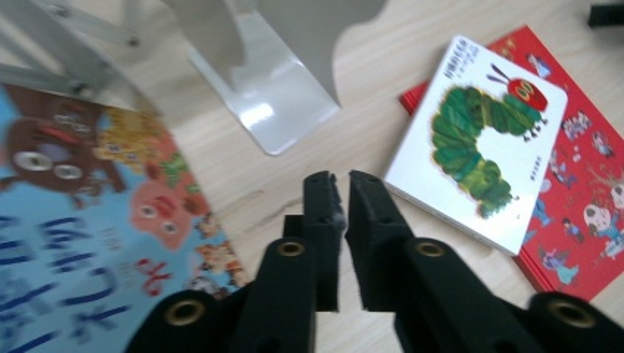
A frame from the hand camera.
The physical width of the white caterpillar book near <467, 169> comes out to 13.0 cm.
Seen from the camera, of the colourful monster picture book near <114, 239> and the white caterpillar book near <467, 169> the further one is the white caterpillar book.
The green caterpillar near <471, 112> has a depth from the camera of 29.9 cm.
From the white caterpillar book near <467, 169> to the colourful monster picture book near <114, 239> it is 27.4 cm.
